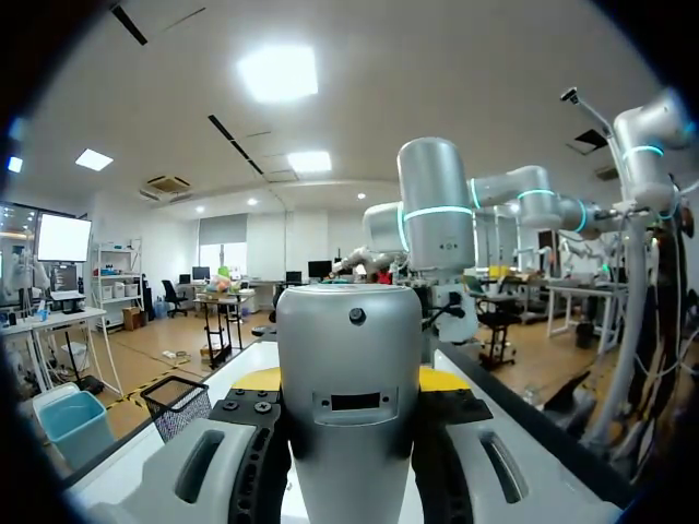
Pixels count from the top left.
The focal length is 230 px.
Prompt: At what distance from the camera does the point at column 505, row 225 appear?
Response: Approx. 13.9 feet.

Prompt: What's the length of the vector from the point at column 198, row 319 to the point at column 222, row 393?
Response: Approx. 15.4 feet.

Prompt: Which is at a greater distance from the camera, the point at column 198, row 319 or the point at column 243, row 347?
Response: The point at column 198, row 319.

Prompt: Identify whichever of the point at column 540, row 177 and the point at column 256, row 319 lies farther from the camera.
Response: The point at column 256, row 319.

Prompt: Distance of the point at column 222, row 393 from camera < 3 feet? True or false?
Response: True.

